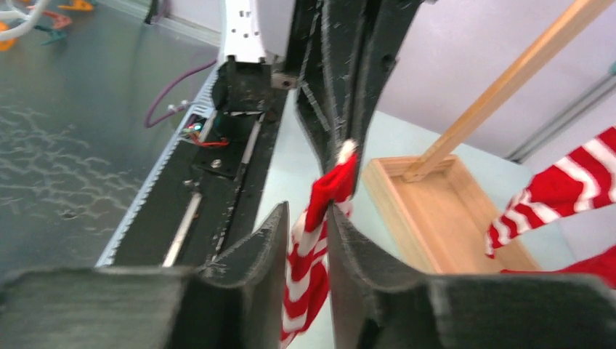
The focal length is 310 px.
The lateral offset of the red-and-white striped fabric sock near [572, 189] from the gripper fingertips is 282 millimetres to the right.
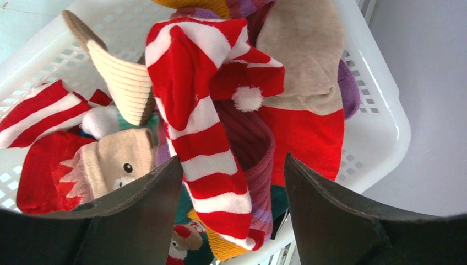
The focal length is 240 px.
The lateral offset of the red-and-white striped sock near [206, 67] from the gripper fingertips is 13 millimetres to the left.
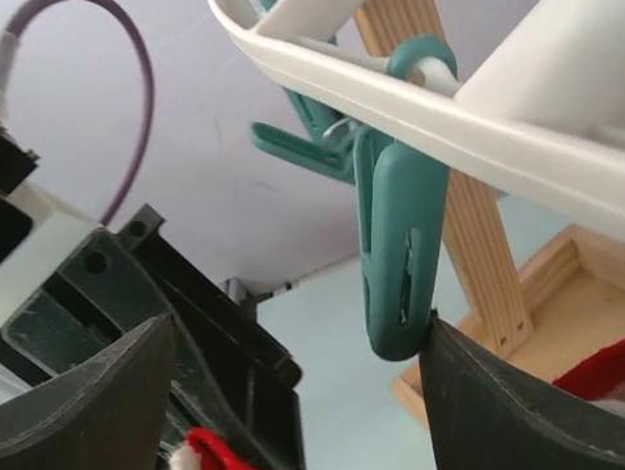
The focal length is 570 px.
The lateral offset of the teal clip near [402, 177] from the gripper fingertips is 22 millimetres to the right.
